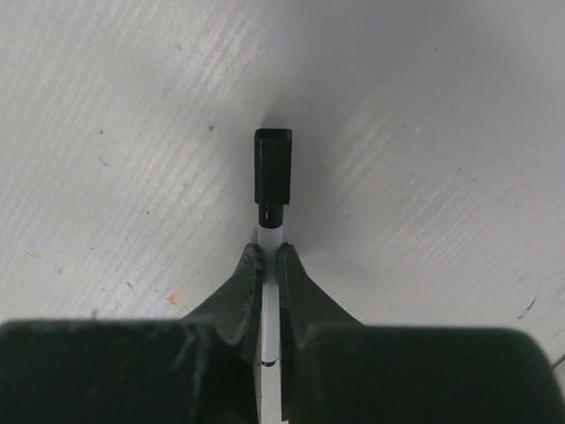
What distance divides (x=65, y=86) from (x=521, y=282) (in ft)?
0.604

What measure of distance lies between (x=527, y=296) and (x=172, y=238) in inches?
5.76

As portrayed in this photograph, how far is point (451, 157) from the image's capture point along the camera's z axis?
0.133 metres

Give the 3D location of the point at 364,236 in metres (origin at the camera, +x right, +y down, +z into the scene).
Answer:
(0.031, 0.009, 0.147)

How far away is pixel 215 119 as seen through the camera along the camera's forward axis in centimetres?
12.7

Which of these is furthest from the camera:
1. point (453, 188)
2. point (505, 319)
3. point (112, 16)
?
point (505, 319)

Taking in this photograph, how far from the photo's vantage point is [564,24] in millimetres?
114

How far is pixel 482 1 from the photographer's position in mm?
111

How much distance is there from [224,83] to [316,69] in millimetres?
30

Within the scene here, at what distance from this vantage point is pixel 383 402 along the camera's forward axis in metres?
0.031

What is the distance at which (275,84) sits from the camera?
4.81 inches

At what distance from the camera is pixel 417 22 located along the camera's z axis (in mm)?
114

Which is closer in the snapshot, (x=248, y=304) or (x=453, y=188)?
(x=248, y=304)

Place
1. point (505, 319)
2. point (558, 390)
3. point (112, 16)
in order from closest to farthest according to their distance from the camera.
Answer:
point (558, 390) → point (112, 16) → point (505, 319)

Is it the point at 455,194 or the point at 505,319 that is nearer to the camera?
the point at 455,194

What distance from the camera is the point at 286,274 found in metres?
0.109

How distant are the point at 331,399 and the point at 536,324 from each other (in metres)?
0.172

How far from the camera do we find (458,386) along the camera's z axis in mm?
32

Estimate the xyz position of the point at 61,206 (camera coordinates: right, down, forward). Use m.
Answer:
(-0.083, -0.002, 0.143)

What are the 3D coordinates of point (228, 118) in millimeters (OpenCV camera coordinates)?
(-18, -31, 127)

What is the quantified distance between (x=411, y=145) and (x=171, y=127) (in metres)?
0.082

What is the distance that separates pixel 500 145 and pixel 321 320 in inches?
3.76

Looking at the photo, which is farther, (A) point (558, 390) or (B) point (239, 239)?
(B) point (239, 239)
